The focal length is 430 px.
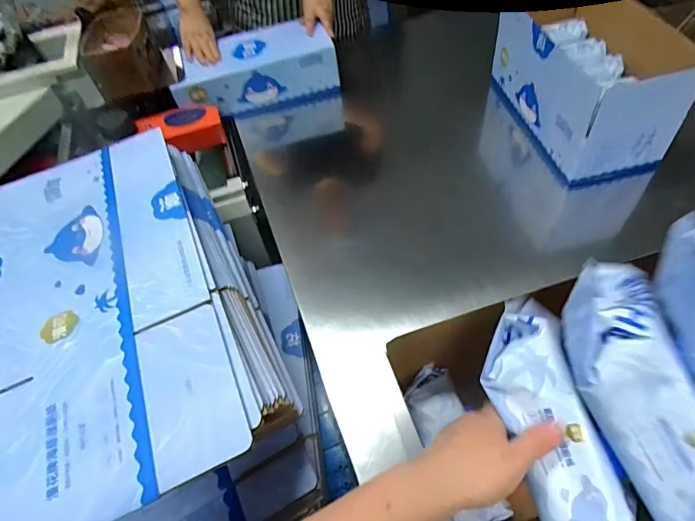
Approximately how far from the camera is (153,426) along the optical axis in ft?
1.455

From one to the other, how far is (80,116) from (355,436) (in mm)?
902

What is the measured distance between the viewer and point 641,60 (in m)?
0.975

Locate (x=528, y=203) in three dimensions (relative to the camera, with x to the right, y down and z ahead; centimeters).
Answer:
(44.2, -13.9, 105.9)

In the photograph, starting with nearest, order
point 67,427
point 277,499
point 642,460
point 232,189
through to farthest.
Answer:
1. point 642,460
2. point 67,427
3. point 277,499
4. point 232,189

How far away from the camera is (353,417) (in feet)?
2.116

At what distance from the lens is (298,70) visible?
3.753 feet

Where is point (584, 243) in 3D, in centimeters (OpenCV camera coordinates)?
(51.8, -3.8, 95.1)

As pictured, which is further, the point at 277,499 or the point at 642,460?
the point at 277,499

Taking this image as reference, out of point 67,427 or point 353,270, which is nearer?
point 67,427

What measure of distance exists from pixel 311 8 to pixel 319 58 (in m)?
0.179

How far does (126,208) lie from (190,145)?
1.539 ft

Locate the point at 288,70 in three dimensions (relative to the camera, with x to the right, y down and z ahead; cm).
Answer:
(-15.3, -49.5, 113.4)

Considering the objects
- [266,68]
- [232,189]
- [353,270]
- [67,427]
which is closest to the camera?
[67,427]

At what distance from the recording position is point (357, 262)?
90.5 centimetres

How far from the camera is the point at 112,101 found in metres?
1.076

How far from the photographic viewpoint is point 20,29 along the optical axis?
3.222 ft

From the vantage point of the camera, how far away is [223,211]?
96.6cm

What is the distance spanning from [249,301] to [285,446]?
0.698 ft

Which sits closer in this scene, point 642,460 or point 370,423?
point 642,460

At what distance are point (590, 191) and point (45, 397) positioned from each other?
98.7cm

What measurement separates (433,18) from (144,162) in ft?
7.868

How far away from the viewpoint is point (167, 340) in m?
0.499
